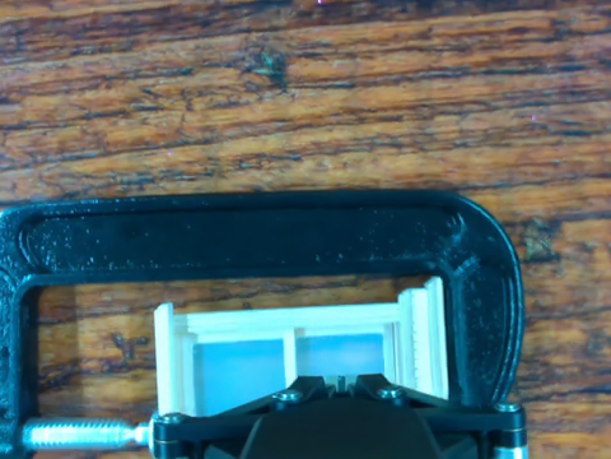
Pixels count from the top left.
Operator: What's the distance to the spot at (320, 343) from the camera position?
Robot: ~31.0 cm
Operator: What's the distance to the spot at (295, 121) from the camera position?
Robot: ~32.0 cm
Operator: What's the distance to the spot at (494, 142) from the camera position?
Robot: ~31.2 cm
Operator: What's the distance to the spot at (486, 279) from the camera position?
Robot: ~29.4 cm
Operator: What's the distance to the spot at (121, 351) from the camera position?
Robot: ~32.2 cm
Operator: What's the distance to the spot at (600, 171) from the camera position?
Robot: ~30.8 cm
